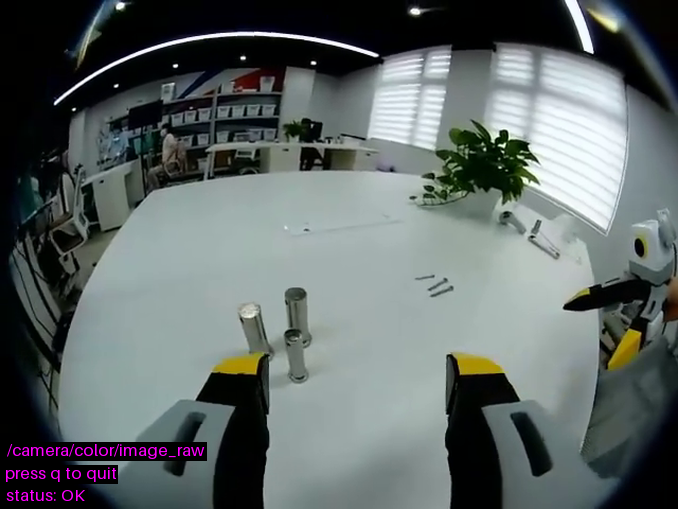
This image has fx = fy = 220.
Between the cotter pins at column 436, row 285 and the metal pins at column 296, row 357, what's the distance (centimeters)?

It's about 25.1 cm.

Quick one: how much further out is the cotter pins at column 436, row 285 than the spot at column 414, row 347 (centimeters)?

Around 10.5 cm, I think.

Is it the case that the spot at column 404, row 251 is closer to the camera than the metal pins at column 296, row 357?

No

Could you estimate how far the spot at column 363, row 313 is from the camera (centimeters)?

I'd say 26.8 cm.

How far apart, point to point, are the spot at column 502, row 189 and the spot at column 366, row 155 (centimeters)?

Looks like 268.2 cm.

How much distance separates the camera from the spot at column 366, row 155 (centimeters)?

298.1 cm from the camera.

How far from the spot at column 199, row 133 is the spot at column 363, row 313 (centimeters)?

Best guess: 498.0 cm.

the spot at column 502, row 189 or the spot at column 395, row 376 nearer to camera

The spot at column 395, row 376 is closest.

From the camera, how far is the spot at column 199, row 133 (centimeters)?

318.0 cm from the camera.

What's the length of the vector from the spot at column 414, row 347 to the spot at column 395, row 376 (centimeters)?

Somewhere around 4.7 cm.

